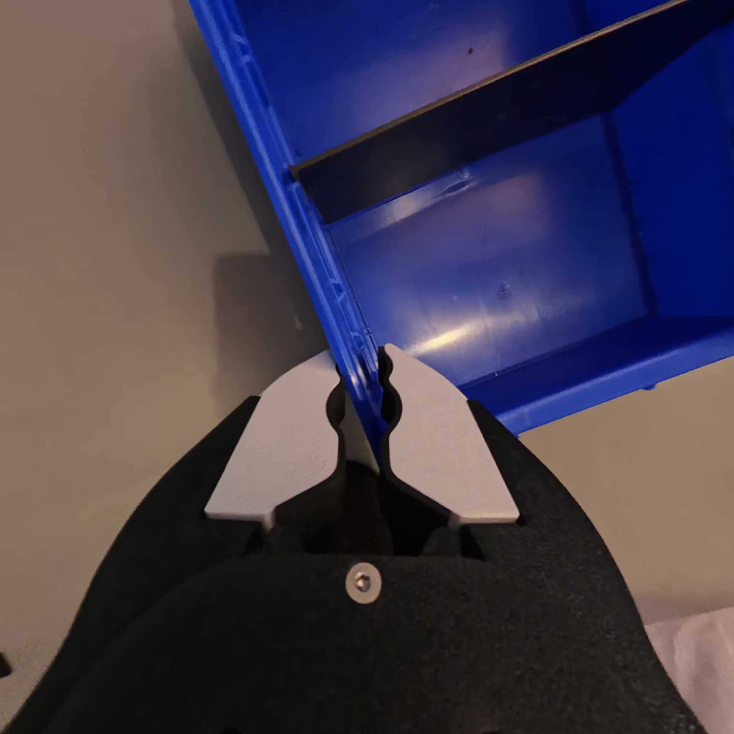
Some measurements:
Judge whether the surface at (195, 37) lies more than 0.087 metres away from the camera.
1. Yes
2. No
1. Yes
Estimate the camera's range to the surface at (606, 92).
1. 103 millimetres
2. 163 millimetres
2. 163 millimetres
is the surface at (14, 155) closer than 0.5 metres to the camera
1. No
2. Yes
2. Yes
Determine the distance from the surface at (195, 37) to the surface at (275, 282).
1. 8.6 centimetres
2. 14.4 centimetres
2. 14.4 centimetres
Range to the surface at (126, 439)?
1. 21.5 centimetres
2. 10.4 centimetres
1. 21.5 centimetres
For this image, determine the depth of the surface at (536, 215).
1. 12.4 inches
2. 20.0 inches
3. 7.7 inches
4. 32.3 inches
3. 7.7 inches
